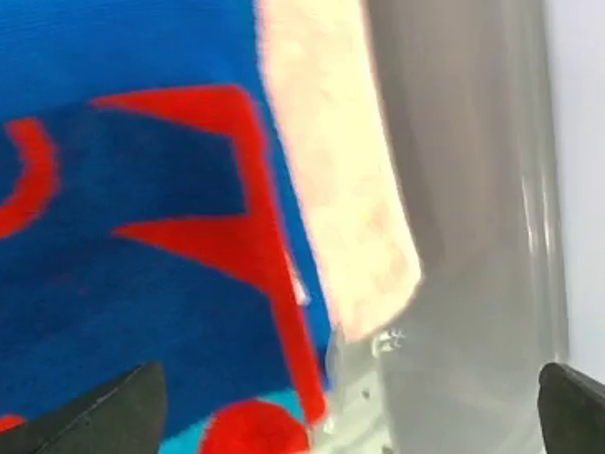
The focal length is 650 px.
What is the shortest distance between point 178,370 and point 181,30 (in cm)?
10.6

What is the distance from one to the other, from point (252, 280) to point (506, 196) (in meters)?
0.126

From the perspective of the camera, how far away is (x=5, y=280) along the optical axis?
0.580ft

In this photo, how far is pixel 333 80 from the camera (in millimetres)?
275

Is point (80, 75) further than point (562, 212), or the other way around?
point (562, 212)

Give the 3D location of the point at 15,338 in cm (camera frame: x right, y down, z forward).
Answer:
(-7.7, 3.0, 17.9)

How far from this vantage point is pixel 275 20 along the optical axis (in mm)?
253

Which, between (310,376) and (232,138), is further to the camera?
(310,376)

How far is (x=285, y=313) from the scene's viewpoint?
21.7cm

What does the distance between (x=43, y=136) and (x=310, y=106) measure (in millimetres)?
114

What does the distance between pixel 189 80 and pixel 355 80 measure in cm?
9.2

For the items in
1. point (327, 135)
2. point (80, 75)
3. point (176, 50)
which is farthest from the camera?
point (327, 135)

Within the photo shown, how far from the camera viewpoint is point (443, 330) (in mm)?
329

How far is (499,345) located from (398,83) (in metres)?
0.132

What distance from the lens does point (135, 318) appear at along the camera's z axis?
20.0cm

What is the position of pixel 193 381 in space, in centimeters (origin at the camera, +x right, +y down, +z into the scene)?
(-3.6, 5.1, 21.2)

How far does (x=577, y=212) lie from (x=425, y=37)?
0.098m

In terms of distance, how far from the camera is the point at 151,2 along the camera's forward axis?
0.673 ft

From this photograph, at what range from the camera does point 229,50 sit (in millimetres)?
224

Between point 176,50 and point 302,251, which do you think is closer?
point 176,50

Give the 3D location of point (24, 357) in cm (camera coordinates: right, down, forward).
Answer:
(-7.5, 3.6, 18.0)

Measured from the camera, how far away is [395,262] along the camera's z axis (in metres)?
0.306

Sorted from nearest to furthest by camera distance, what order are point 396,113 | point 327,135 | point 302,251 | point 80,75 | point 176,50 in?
point 80,75
point 176,50
point 302,251
point 327,135
point 396,113
